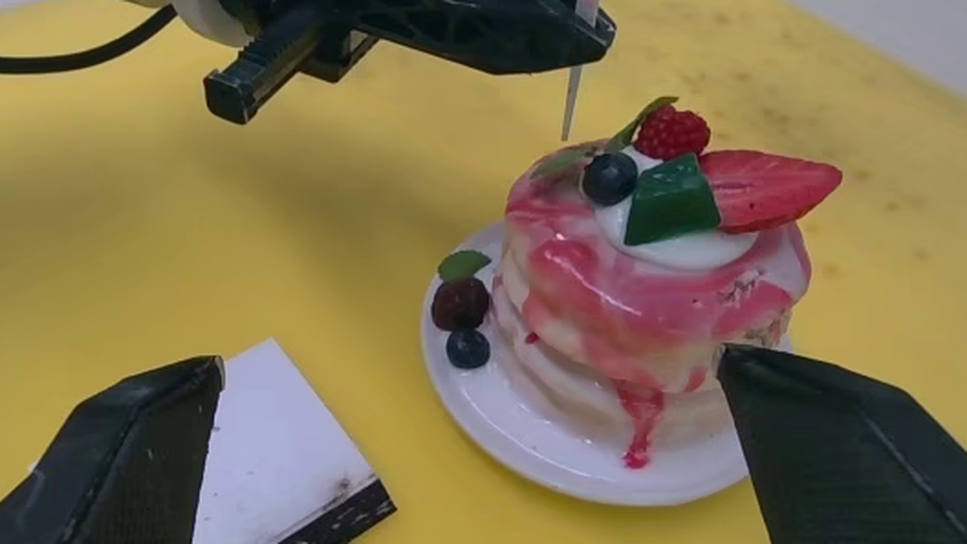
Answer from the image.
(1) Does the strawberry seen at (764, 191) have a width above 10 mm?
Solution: Yes
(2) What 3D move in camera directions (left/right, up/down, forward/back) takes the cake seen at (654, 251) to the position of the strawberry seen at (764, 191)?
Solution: Right: 27 mm, up: 15 mm and back: 3 mm
